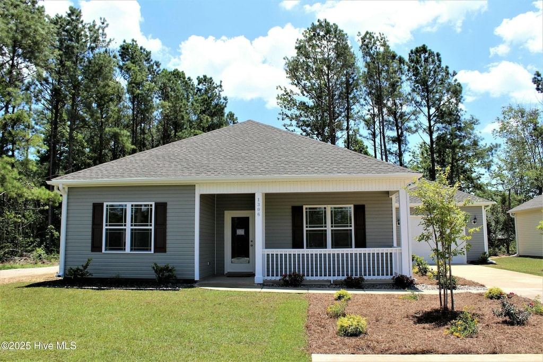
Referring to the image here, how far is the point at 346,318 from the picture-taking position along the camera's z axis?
599 cm

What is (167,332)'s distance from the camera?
5789 millimetres

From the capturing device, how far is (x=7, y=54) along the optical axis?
770 inches

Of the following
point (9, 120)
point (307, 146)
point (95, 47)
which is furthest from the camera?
point (95, 47)

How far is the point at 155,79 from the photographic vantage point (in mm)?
29969

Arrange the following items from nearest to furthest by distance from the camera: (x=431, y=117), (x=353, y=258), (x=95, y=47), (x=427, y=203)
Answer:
(x=427, y=203) → (x=353, y=258) → (x=95, y=47) → (x=431, y=117)

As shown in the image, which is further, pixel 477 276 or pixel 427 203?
pixel 477 276

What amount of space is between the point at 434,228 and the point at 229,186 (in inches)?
229

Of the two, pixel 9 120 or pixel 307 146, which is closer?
pixel 307 146

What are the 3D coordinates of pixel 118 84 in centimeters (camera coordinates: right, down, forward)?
(-982, -623, 2511)

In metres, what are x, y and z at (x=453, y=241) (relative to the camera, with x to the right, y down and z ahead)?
(3.14, 1.04, 6.74)

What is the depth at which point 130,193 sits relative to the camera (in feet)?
37.4

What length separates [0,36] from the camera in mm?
16875

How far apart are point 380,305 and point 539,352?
3.01 m

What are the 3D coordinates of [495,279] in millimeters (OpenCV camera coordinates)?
(7038, 3082, 12289)

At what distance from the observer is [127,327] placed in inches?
240

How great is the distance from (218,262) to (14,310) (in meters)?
6.22

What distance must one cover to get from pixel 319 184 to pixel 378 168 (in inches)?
67.6

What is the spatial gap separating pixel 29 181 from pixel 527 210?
1038 inches

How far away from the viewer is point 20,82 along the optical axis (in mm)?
20219

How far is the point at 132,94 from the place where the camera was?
1069 inches

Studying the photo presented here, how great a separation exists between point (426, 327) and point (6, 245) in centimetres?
1931

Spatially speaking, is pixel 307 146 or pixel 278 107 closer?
pixel 307 146
